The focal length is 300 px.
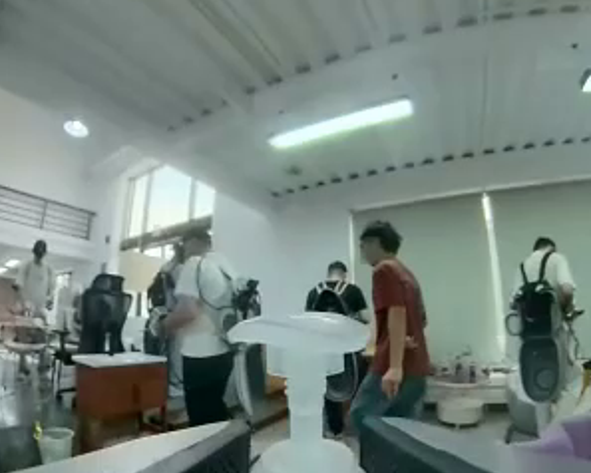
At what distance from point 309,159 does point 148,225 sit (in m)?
3.912

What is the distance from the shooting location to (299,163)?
3.709 metres

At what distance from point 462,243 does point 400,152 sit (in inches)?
52.55

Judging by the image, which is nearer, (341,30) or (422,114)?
(341,30)

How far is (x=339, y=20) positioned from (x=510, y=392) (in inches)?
124.93

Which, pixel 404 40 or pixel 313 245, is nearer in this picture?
pixel 404 40

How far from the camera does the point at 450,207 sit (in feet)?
11.646

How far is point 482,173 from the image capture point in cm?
329.8

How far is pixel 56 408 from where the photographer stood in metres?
1.853

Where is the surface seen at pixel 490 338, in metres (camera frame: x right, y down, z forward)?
(2.274, 1.148, 3.000)

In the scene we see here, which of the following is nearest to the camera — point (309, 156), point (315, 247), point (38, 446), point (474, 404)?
point (38, 446)

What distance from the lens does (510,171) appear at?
10.298 feet

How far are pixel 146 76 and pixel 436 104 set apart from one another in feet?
8.139

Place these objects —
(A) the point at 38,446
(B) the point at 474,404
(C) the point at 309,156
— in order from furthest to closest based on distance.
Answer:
(C) the point at 309,156
(B) the point at 474,404
(A) the point at 38,446

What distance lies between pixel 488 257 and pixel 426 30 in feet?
8.519

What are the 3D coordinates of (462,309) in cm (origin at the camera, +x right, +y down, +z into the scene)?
(199.7, 83.5, 324.2)

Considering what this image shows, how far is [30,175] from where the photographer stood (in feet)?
18.384

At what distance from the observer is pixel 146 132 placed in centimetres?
268.3

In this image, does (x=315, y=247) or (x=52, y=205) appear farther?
(x=52, y=205)

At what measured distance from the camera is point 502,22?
1570mm

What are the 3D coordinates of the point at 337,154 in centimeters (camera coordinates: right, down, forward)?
(48.2, -96.7, 346.6)

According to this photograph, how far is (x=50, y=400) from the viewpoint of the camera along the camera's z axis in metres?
2.001

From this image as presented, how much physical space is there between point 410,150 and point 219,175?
7.435 feet
